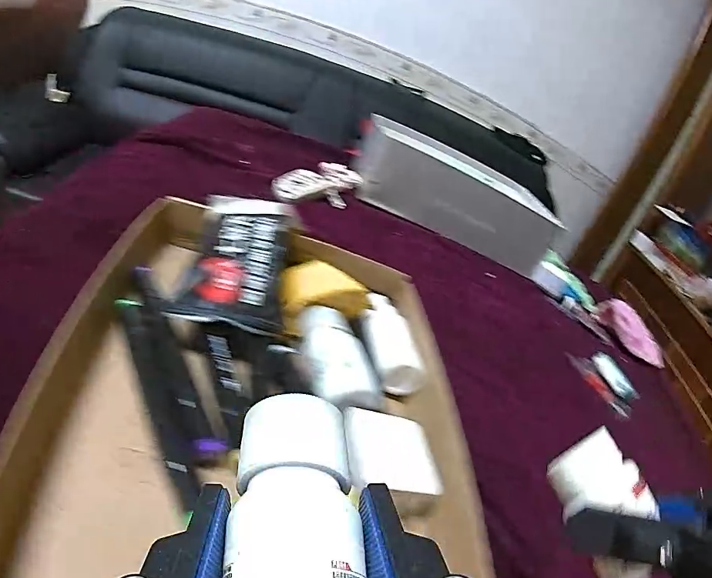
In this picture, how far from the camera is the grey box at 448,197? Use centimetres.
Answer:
~60 cm
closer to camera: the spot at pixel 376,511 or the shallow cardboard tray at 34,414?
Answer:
The spot at pixel 376,511
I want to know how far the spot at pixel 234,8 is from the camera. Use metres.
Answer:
~1.48 m
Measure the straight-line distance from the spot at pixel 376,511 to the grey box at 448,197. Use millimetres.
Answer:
~546 mm
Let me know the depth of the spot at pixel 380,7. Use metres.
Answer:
~1.53 m
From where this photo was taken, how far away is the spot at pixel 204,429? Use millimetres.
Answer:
~194 mm
